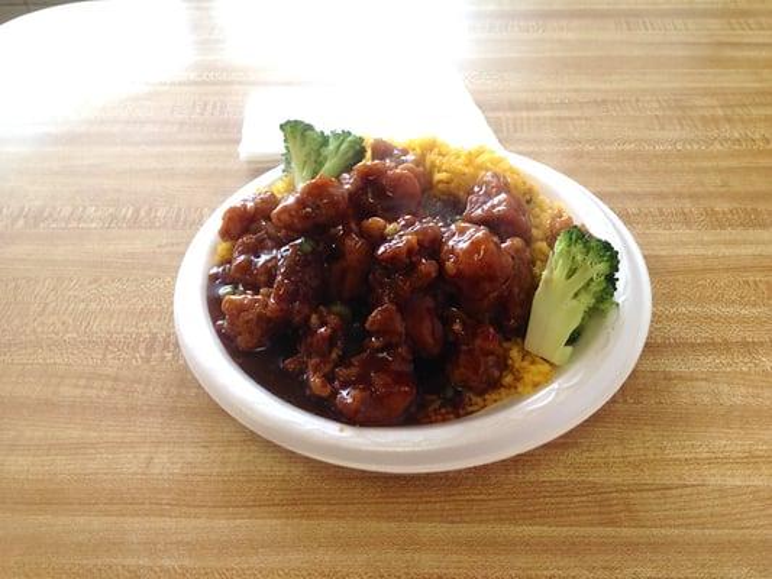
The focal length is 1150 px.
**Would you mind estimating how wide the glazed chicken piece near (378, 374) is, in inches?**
1.5 inches

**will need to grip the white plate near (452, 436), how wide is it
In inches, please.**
8.7 inches

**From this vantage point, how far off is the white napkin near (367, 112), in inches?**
33.0 inches

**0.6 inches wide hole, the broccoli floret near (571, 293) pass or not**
nope

